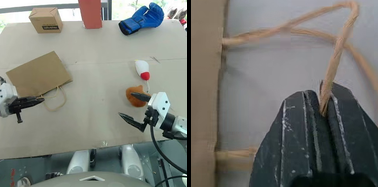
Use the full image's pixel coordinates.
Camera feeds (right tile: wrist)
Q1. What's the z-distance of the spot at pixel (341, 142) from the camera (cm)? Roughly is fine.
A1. 6 cm

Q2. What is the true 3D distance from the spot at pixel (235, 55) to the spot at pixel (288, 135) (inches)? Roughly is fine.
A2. 4 in

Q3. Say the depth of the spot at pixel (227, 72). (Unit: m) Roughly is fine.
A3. 0.15 m

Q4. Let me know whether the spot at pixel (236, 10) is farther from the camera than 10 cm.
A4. Yes

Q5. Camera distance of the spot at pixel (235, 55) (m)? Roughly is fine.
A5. 0.15 m

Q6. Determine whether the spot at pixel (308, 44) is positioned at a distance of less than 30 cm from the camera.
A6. Yes

